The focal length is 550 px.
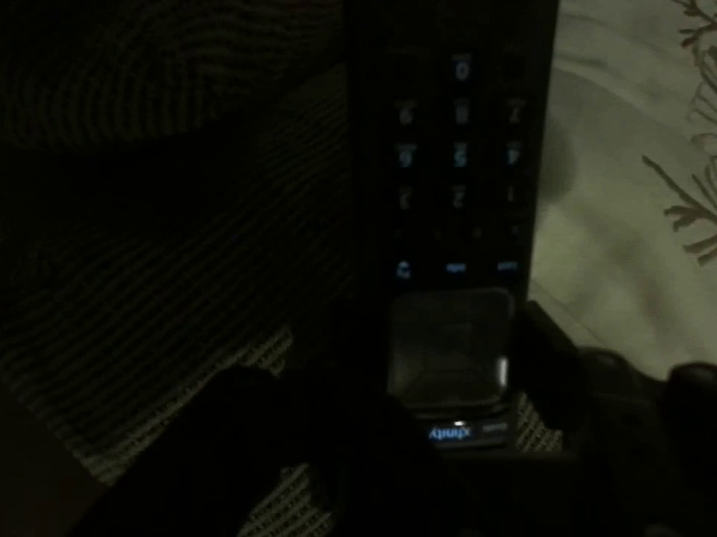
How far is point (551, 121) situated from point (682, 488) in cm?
17.2

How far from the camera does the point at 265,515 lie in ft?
0.693

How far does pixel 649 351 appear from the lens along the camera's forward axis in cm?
21.8

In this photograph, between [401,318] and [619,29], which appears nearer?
[401,318]

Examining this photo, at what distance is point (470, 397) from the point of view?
154 millimetres

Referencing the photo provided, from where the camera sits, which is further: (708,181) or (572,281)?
(708,181)

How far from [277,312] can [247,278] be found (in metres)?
0.018

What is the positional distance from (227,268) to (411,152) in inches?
4.24

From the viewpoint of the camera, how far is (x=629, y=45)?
27.9cm

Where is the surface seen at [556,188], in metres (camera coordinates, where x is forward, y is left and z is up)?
(0.211, -0.075, 0.030)

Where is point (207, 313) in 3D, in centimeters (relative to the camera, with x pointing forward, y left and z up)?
(20.9, 5.8, -1.7)

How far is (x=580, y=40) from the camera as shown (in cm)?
26.9

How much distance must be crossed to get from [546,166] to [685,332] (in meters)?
0.086

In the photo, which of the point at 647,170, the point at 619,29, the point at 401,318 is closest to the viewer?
the point at 401,318

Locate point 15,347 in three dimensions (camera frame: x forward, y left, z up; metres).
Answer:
(0.207, 0.133, -0.031)

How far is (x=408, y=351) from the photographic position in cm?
14.8

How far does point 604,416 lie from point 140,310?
6.43 inches

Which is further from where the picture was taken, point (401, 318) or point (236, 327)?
point (236, 327)

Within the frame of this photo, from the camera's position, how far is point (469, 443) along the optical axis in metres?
0.158

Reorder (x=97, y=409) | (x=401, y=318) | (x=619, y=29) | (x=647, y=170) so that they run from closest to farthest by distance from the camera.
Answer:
1. (x=401, y=318)
2. (x=97, y=409)
3. (x=647, y=170)
4. (x=619, y=29)

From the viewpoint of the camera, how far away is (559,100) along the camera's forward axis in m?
0.233

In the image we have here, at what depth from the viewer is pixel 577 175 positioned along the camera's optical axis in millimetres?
215

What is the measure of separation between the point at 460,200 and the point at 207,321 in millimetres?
117
